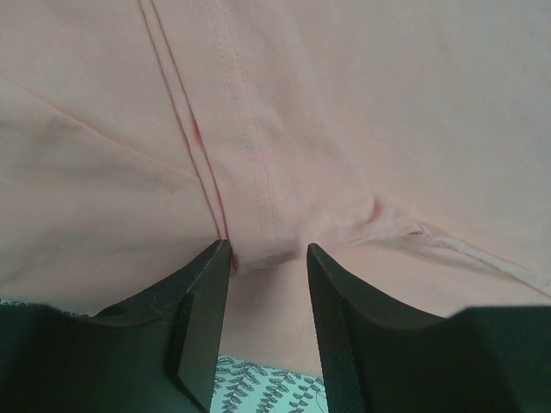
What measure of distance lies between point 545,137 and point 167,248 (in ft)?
0.827

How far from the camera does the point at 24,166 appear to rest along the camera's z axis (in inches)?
5.26

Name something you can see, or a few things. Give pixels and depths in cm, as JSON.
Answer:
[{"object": "sleeve hem", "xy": [250, 245], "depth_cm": 16.5}]

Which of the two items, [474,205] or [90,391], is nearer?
[90,391]

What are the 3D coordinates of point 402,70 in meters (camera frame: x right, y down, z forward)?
(0.073, -0.076, 0.184)

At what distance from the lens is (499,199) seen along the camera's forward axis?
218 mm

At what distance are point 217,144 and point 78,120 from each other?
5.8 centimetres

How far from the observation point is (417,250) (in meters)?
0.202

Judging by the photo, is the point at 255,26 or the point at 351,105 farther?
the point at 351,105

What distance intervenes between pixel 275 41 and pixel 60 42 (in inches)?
3.57

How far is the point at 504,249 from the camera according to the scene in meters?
0.225

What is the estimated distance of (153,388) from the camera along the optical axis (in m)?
0.061

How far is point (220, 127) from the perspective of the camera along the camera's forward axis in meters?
0.156

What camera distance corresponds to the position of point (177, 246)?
0.157 meters

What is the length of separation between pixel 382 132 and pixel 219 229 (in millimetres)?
103

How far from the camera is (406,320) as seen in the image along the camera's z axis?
67mm

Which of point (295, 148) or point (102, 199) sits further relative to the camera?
point (295, 148)

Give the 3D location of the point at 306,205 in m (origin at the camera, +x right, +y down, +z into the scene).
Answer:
(0.019, -0.002, 0.174)
